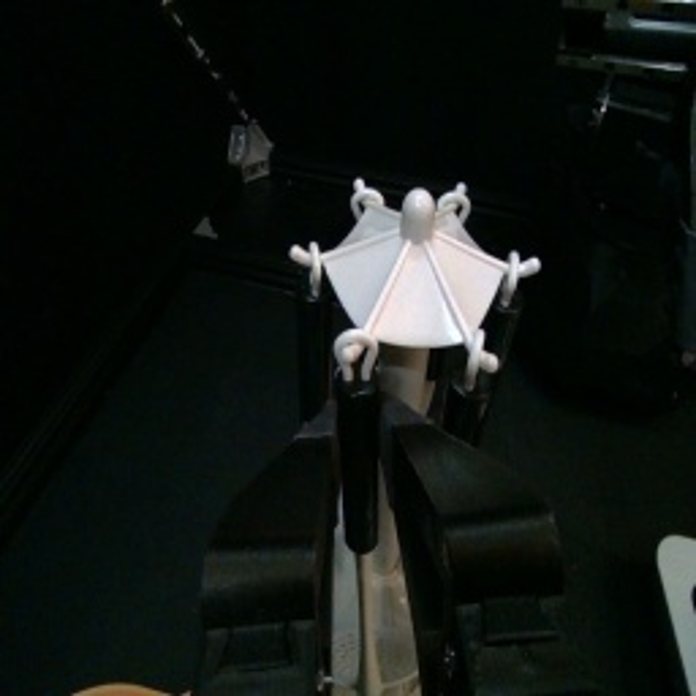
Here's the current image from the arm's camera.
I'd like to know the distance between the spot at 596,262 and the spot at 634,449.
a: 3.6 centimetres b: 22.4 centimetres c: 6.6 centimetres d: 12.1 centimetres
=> d: 12.1 centimetres
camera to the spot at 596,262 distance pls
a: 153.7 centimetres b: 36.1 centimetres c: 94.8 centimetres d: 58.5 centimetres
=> b: 36.1 centimetres
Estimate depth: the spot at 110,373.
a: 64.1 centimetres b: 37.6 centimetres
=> b: 37.6 centimetres
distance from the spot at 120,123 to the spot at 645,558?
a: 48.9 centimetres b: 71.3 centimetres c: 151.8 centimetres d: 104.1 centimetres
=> a: 48.9 centimetres
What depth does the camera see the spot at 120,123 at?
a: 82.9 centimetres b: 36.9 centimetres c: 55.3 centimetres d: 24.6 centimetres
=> b: 36.9 centimetres
